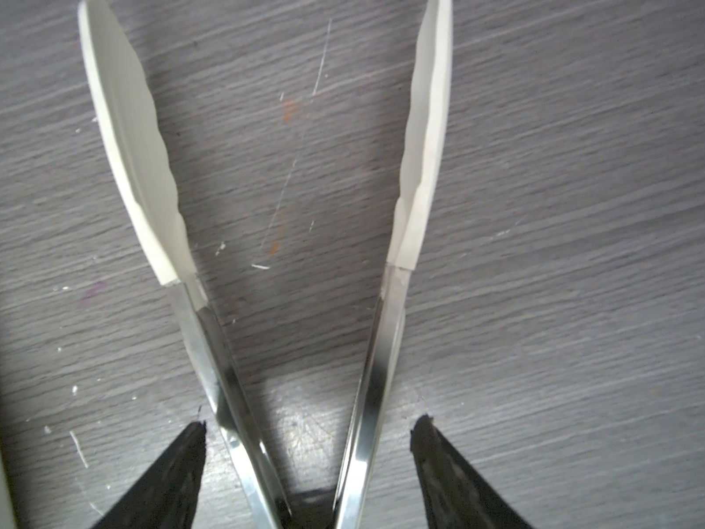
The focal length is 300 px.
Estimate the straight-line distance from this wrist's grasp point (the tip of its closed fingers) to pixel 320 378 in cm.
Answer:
3.2

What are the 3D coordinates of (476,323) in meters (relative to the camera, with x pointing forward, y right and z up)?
(0.130, 0.050, -0.023)

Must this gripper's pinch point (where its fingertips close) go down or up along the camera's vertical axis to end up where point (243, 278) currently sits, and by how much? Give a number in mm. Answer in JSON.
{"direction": "up", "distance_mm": 46}

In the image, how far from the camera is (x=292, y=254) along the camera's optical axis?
0.120 metres

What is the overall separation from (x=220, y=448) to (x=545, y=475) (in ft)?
0.453

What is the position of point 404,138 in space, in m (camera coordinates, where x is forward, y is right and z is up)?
(0.123, 0.020, 0.047)

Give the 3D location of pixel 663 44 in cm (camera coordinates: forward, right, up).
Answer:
(13.3, 11.8, 7.9)

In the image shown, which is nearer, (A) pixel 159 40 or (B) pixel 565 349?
(A) pixel 159 40

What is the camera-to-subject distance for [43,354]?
0.358 ft

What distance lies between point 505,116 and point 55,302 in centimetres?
19.8

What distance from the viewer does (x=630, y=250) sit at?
13.6 centimetres

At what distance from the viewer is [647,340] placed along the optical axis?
0.454ft

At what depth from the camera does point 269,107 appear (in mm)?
116

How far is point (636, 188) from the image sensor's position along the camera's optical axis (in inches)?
5.31

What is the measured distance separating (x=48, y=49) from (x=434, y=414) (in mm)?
212

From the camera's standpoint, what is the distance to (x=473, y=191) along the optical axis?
12.7 centimetres

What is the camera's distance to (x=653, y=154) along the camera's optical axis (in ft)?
0.443

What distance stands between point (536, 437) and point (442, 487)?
0.261ft

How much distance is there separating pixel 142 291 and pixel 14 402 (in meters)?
0.074

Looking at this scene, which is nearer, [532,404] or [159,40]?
[159,40]

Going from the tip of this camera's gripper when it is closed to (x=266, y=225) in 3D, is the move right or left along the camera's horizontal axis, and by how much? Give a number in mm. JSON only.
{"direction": "left", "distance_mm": 22}

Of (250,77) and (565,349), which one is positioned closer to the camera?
(250,77)

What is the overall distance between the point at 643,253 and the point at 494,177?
0.218 feet

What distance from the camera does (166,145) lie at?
111mm

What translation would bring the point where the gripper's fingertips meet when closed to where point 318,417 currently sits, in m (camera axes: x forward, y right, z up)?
(0.032, -0.001, -0.010)
